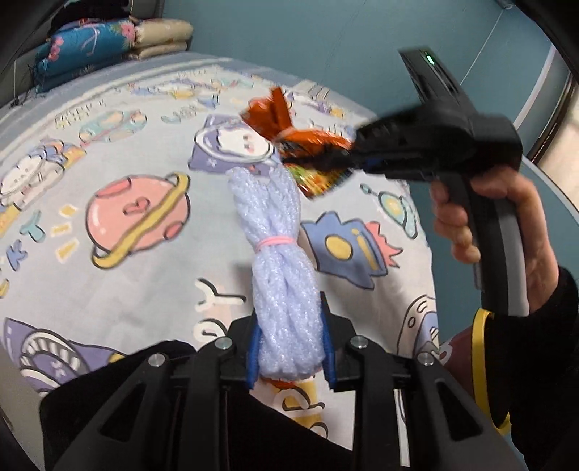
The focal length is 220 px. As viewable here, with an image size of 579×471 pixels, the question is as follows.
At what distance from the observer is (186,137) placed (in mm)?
370

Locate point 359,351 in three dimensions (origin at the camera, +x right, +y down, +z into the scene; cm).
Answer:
(2.6, 3.9, 7.4)

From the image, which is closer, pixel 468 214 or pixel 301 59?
pixel 468 214

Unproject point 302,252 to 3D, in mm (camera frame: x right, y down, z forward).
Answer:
(7, 4, 125)

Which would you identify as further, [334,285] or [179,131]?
[179,131]

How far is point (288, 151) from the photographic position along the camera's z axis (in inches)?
8.53

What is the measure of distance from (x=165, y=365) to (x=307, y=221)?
29.2cm

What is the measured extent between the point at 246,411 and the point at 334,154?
0.231 meters

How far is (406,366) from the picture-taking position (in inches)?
2.65

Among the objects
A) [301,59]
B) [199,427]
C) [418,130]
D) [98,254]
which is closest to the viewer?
[199,427]

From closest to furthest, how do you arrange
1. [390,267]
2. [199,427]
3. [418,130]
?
[199,427], [418,130], [390,267]

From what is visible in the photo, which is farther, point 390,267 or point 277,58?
point 277,58

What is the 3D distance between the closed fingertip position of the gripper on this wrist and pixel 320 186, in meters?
0.126

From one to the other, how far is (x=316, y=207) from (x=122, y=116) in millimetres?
516

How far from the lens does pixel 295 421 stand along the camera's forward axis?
0.141m

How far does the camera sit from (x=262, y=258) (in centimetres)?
11.5

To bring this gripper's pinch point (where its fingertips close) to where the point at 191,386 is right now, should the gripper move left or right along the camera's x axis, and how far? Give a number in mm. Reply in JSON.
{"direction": "left", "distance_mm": 31}

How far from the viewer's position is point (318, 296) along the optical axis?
110mm

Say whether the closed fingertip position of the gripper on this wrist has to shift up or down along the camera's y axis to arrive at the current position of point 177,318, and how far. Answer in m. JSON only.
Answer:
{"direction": "down", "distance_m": 0.033}

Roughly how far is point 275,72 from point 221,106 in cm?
102.5

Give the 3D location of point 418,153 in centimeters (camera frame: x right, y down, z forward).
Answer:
(9.4, -6.8, 13.3)

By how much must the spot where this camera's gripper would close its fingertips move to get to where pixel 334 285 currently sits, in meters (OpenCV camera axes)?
(0.056, 0.014, 0.145)

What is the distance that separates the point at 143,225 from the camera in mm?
227

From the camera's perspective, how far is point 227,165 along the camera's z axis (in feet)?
1.162

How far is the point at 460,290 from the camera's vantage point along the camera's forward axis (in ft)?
2.037

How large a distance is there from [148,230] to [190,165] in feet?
0.502

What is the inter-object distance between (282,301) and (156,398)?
0.070 meters
